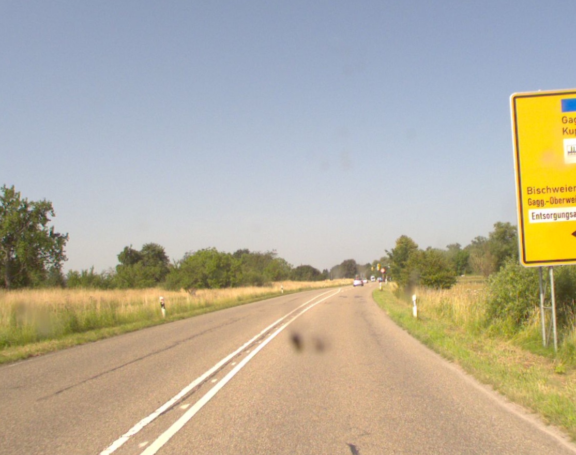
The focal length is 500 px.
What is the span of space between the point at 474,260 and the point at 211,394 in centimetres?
613

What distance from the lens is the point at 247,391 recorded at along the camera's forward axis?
710cm

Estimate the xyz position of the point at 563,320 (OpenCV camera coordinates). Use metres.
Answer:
(6.80, 2.27, 11.87)

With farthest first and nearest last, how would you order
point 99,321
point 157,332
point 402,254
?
1. point 402,254
2. point 99,321
3. point 157,332

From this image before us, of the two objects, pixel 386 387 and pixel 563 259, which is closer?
pixel 386 387

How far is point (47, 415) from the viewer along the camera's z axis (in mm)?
6003

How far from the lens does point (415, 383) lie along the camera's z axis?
23.9 feet

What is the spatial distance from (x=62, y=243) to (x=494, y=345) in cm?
4064

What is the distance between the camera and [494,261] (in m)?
10.1

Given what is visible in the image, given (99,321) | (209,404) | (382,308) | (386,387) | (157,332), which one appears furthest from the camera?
(382,308)

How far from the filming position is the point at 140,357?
1044cm

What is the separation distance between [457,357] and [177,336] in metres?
8.19

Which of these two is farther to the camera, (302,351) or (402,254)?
(402,254)

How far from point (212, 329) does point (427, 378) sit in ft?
32.8

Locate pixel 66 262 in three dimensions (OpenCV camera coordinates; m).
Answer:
(-19.14, 3.18, 44.50)

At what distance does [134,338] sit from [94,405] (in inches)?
307

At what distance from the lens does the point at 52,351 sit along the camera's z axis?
37.4 feet

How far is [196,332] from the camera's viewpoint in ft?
50.3

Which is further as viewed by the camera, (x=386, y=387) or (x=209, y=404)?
(x=386, y=387)

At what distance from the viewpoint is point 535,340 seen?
10.7 metres

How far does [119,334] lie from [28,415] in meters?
9.19

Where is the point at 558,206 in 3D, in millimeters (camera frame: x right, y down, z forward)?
(5342, -395, 9721)

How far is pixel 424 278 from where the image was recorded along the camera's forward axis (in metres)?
34.4
